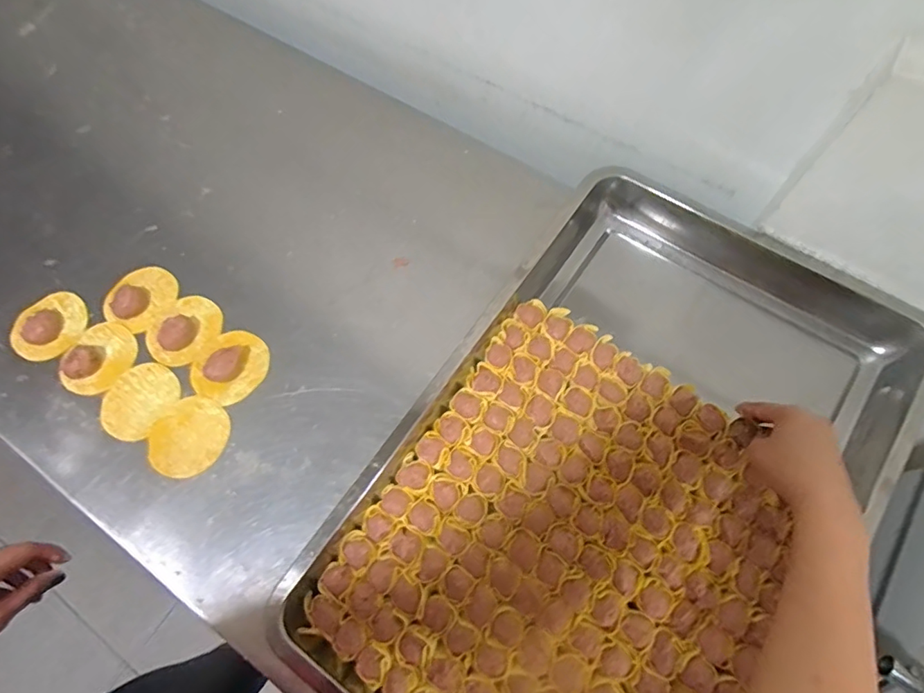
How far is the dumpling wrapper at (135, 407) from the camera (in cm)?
56.9
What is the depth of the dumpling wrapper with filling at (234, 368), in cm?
57.0
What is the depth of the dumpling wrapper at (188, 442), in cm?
55.5
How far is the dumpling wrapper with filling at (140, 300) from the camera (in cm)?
60.6
